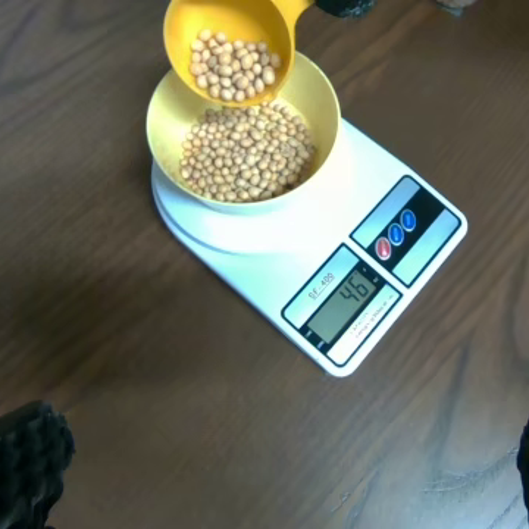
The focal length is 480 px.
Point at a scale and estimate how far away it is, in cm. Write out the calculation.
Location: (329, 262)
Edges: (234, 289), (365, 135)
Apparent size = √((365 − 234)² + (289 − 135)²) = 202 px
Actual size ≈ 15.0 cm
Depth = focal length × actual size ÷ apparent size = 480 × 15.0 ÷ 202 = 35.6 cm
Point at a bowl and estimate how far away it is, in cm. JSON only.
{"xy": [175, 108], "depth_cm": 31.5}
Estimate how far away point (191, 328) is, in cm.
33.2
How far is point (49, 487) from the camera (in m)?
0.09
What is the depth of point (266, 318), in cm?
31.6
